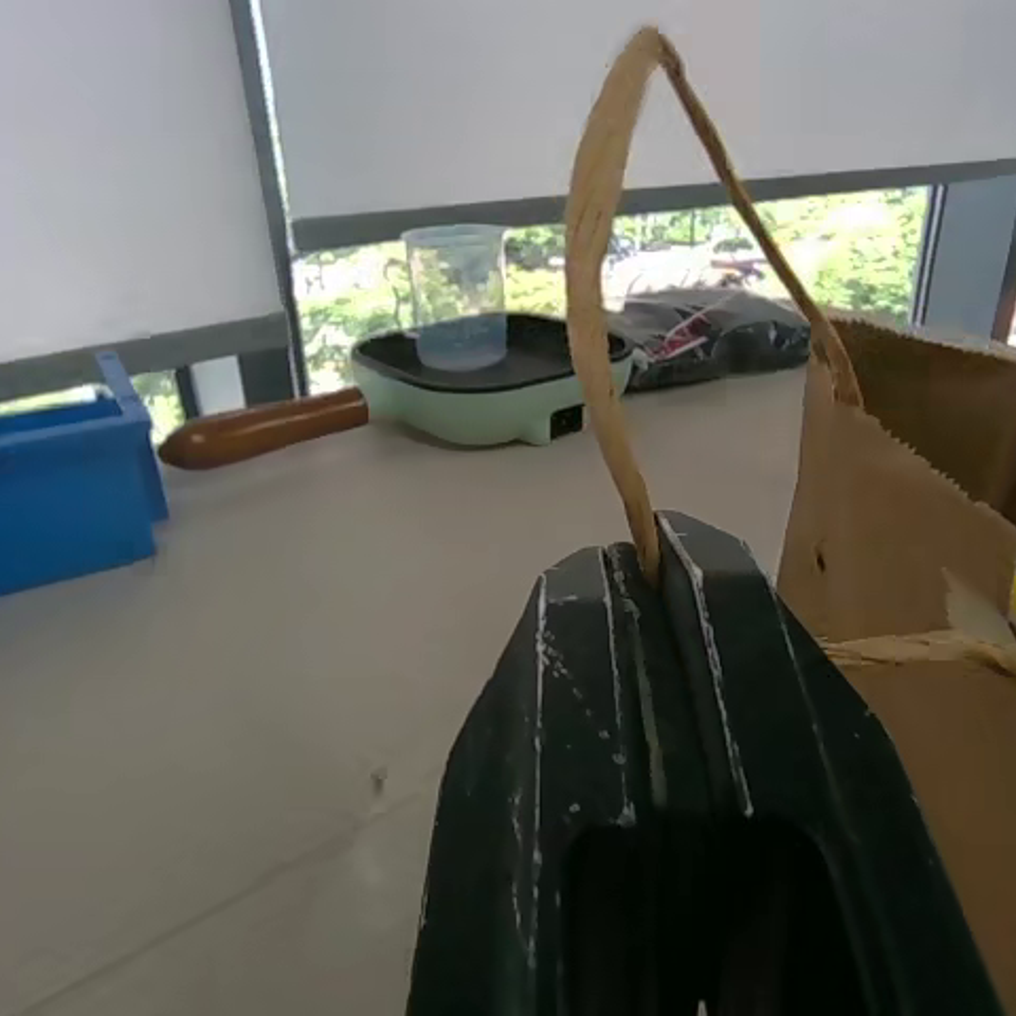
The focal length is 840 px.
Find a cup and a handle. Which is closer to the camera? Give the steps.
Cup: at (456, 263), depth ≈ 58.3 cm
Handle: at (221, 439), depth ≈ 51.2 cm
Compare the depths: 51.2 < 58.3
Closer to the camera: handle
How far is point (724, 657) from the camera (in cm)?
6.6
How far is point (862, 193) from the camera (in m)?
1.027
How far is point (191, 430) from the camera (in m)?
0.507
